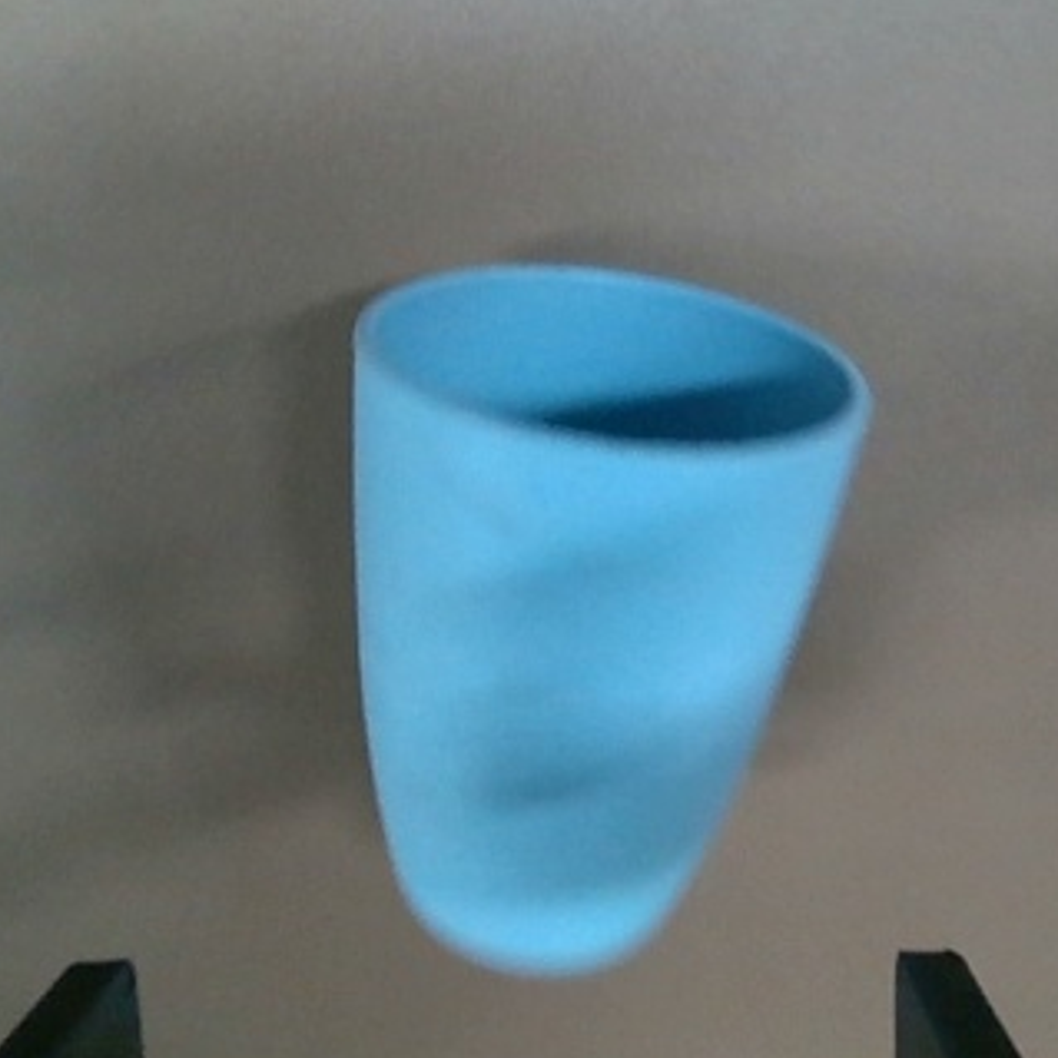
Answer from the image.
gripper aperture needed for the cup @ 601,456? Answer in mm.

About 67 millimetres across.

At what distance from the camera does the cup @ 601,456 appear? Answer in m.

The cup @ 601,456 sits about 0.164 metres away.

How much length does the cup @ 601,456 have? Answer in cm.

11.8 centimetres end to end.

